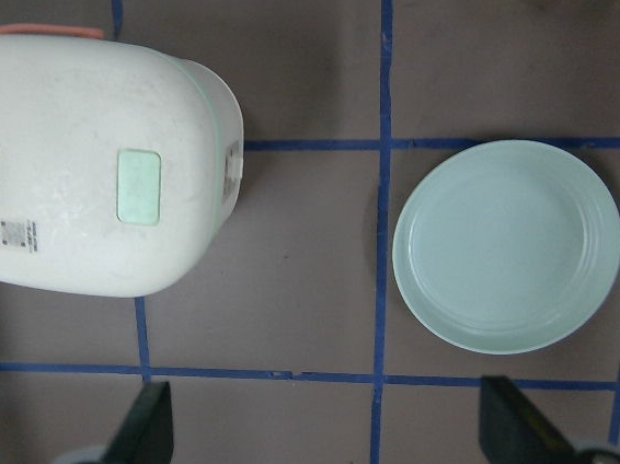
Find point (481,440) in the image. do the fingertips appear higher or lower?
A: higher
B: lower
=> A
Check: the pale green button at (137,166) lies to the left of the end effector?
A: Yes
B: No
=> A
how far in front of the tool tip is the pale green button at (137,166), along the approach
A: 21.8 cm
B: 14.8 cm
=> B
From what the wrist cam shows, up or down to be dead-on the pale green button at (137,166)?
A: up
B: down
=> A
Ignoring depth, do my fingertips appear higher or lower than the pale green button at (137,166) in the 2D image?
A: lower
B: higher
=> A
